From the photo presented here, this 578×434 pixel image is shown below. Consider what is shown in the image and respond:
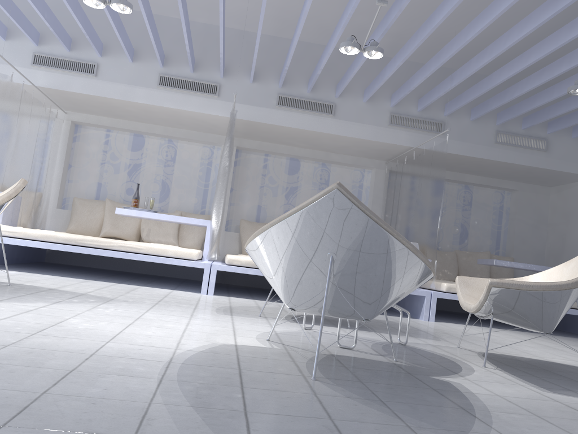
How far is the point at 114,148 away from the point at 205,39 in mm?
2053

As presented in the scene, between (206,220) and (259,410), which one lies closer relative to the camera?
(259,410)

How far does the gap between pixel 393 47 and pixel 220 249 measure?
11.1ft

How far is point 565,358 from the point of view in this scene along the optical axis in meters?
3.46

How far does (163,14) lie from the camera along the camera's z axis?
588 centimetres

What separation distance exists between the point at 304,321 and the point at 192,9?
4046mm

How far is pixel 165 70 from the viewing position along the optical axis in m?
5.85

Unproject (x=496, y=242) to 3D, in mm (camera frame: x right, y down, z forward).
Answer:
(3116, 386, 7519)

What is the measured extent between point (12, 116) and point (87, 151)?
1.71m

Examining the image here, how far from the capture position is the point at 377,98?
20.2ft

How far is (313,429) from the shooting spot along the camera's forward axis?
1.31 metres

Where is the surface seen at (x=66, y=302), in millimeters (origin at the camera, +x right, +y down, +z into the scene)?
(-1349, 519, 3041)

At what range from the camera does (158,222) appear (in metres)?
6.53

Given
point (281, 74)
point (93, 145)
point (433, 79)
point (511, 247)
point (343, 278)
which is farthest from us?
point (511, 247)

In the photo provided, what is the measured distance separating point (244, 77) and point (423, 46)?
6.96ft

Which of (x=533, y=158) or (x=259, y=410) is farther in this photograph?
(x=533, y=158)

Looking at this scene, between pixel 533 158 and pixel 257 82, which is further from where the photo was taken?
pixel 533 158

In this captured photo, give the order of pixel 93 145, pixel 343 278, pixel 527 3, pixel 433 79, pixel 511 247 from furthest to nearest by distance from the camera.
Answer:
1. pixel 511 247
2. pixel 93 145
3. pixel 433 79
4. pixel 527 3
5. pixel 343 278

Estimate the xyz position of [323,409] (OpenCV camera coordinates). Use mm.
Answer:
(104, 575, 1494)

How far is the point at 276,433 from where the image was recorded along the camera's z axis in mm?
1242

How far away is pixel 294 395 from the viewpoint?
161 centimetres

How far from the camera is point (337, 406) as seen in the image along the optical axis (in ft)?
5.10

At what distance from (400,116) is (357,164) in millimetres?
1143
